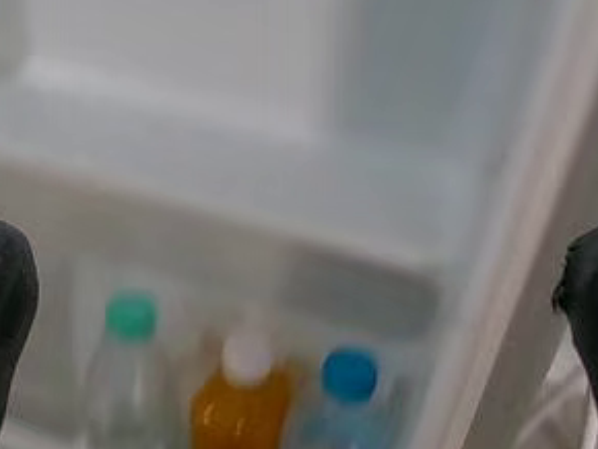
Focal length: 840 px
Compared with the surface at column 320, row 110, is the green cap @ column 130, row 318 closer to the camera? nope
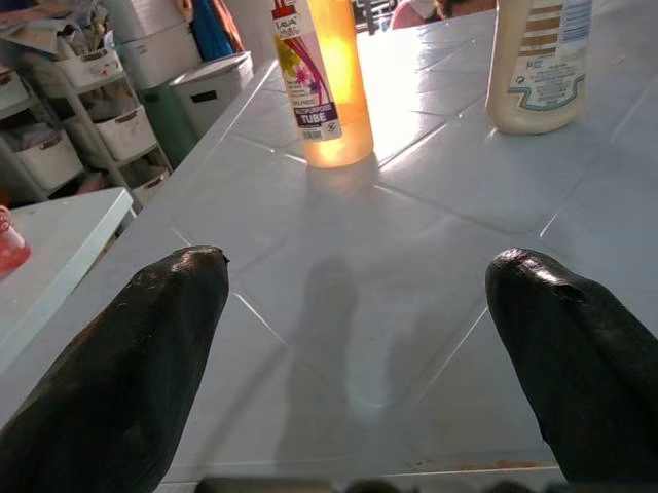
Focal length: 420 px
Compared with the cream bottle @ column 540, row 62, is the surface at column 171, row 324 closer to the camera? yep
